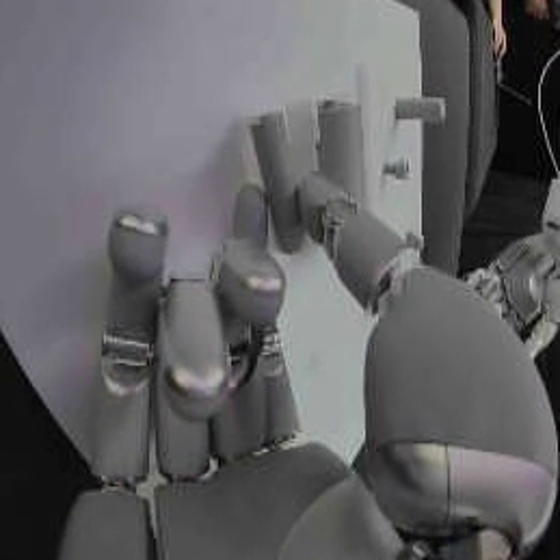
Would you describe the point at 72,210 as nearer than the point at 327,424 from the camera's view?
Yes

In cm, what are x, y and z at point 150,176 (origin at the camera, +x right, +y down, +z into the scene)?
(-5.4, -3.4, 11.1)

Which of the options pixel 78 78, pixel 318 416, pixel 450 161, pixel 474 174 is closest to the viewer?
pixel 78 78

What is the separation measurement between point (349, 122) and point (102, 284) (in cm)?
13.1

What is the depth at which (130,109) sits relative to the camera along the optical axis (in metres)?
0.10

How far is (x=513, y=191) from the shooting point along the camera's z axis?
1.90 m

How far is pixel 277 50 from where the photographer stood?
142 millimetres

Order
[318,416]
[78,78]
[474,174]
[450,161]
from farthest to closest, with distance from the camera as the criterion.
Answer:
1. [474,174]
2. [450,161]
3. [318,416]
4. [78,78]

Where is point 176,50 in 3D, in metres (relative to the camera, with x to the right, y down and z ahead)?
(-0.046, -0.078, 0.106)

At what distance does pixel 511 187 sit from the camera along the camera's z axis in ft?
6.38

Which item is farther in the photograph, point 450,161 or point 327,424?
point 450,161

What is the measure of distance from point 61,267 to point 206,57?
3.70 inches

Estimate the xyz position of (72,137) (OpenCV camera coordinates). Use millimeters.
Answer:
(-76, -41, 86)

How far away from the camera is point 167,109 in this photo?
0.11 metres

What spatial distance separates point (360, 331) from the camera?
26.5cm

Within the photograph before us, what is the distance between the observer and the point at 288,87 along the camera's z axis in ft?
0.50

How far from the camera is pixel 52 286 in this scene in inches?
3.55

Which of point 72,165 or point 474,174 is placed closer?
point 72,165

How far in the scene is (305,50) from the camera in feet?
0.51

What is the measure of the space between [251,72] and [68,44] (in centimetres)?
8.7

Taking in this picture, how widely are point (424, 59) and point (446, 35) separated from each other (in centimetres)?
14.8

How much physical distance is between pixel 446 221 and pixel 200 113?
1.710ft
